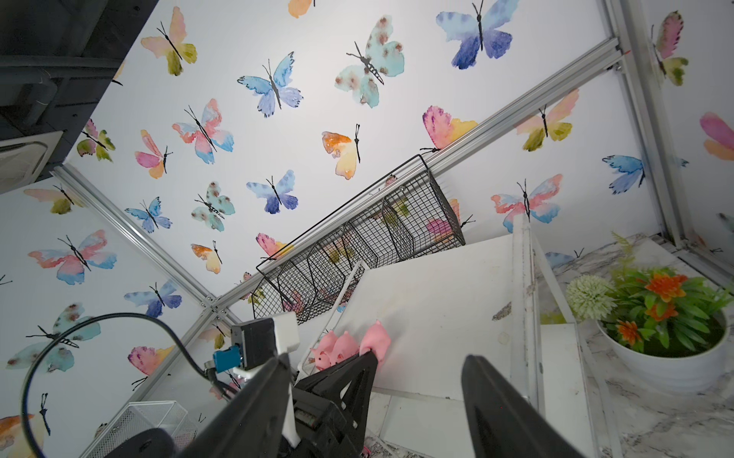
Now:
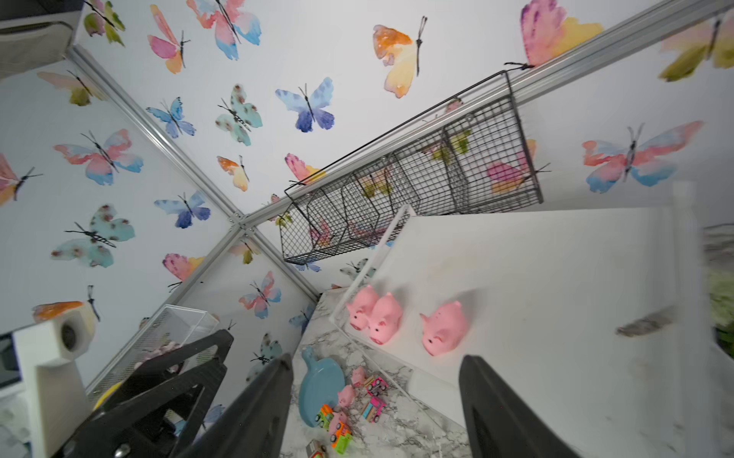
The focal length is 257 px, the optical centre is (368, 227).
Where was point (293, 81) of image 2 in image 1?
[261, 175]
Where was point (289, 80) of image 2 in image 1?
[257, 174]
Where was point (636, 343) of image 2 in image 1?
[502, 322]
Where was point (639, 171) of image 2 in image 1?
[536, 212]
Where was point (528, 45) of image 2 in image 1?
[432, 137]
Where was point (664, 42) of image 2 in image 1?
[516, 128]
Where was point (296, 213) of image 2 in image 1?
[268, 287]
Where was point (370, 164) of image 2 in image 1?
[331, 233]
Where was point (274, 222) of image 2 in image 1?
[247, 300]
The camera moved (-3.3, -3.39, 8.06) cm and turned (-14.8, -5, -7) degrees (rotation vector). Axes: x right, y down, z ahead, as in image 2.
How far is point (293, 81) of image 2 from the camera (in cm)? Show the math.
Same point in image 1: (261, 175)
Lens distortion: small, but non-square pixels can throw off triangulation
Depth ≈ 53.7 cm
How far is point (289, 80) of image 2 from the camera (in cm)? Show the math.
Same point in image 1: (257, 174)
Lens distortion: small, but non-square pixels can throw off triangulation
Depth ≈ 53.9 cm
